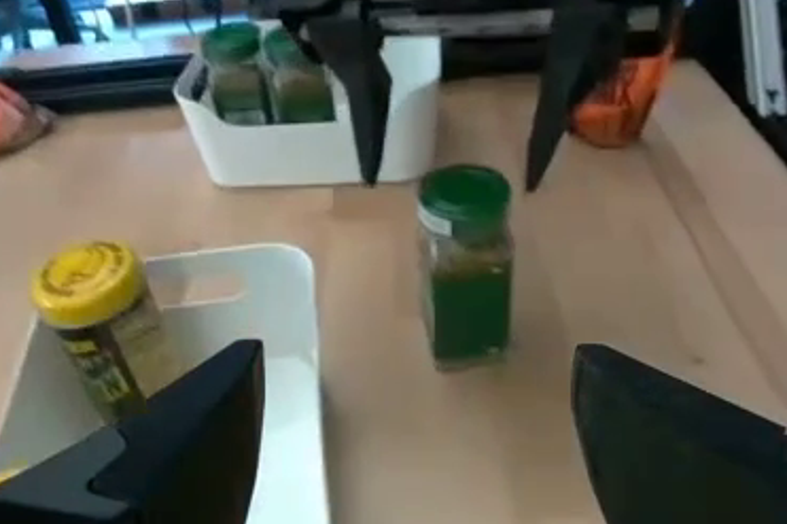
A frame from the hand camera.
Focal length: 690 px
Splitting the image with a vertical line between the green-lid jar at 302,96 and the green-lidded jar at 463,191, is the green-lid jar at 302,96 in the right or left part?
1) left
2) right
1

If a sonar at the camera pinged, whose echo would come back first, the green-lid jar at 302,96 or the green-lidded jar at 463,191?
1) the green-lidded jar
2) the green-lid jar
1

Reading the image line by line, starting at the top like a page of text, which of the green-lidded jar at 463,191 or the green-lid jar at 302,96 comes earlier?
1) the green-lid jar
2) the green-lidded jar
1

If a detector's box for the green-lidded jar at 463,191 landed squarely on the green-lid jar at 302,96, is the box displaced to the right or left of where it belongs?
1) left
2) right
1

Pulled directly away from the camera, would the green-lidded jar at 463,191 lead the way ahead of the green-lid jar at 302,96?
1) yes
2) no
2

